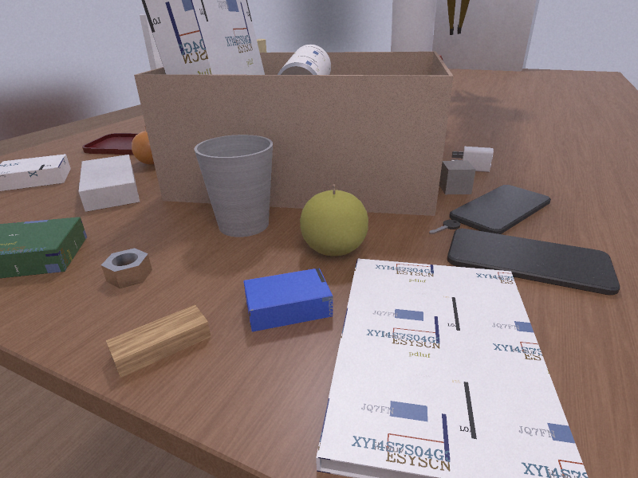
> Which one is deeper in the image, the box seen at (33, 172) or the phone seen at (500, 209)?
the box
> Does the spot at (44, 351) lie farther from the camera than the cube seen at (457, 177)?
no
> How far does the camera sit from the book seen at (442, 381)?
28.4 cm
